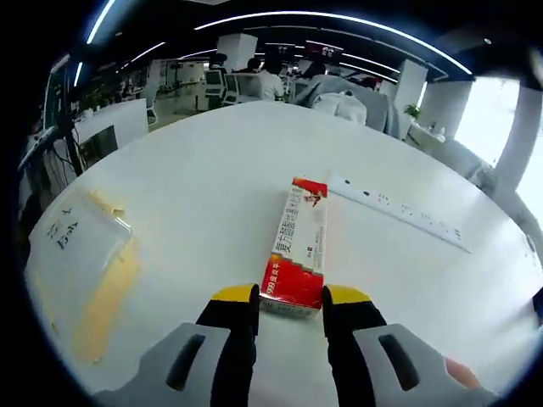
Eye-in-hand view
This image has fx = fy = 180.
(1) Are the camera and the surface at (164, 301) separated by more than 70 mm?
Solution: yes
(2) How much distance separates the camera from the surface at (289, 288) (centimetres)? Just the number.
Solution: 10.4
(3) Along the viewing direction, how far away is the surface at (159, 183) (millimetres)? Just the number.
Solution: 190
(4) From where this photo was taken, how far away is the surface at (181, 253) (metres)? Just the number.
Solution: 0.130
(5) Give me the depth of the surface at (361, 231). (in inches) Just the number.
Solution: 7.4
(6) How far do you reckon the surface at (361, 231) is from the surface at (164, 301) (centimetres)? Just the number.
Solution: 20.1
